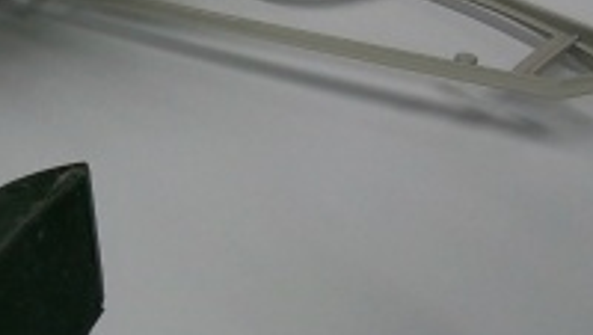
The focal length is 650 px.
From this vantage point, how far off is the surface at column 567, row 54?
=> Around 28.8 cm.
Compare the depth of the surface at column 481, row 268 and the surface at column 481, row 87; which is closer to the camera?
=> The surface at column 481, row 268.
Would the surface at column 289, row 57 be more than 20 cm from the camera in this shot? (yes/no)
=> Yes.
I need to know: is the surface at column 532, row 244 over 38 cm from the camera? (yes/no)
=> No.
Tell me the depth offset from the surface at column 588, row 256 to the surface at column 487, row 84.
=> Around 3.8 cm.
